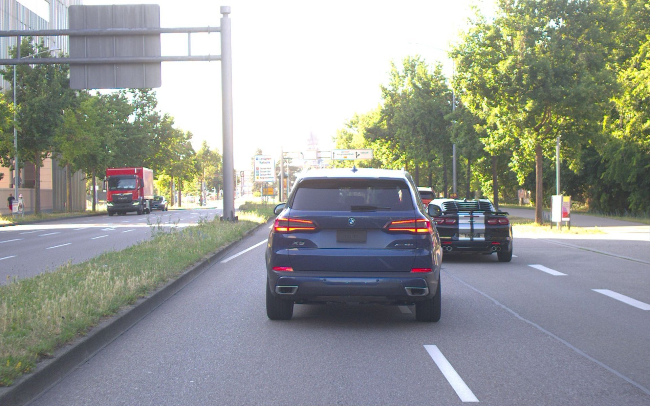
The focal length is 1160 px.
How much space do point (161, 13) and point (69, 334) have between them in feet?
106

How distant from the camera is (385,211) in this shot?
1191 cm

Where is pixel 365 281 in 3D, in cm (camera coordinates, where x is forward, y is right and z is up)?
(1180, 44, -84)

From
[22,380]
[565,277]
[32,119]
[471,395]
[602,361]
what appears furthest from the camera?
[32,119]

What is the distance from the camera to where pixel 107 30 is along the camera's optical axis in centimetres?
4122

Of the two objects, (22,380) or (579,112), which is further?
(579,112)

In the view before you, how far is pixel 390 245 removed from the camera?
38.9ft

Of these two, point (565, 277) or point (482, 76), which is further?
point (482, 76)

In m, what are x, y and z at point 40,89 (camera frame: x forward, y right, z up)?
(71.88, -17.51, 6.71)

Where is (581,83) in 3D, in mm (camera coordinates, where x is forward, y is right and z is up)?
(42750, 9521, 4235)

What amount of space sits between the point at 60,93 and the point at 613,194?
3435cm

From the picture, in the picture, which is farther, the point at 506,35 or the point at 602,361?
the point at 506,35

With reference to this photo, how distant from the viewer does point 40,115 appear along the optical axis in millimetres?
70338

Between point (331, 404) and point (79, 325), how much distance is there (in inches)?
123

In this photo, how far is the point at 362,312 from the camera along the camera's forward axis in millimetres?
12298

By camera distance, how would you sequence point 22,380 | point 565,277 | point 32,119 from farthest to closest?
point 32,119 > point 565,277 > point 22,380

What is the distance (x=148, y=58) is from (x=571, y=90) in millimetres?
15095

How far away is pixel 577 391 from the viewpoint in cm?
880

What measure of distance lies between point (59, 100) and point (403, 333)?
62164mm

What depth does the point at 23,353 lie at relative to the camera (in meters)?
8.86

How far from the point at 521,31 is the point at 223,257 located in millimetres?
22872

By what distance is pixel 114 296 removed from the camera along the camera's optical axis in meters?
12.0

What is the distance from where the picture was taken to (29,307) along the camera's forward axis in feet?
36.7
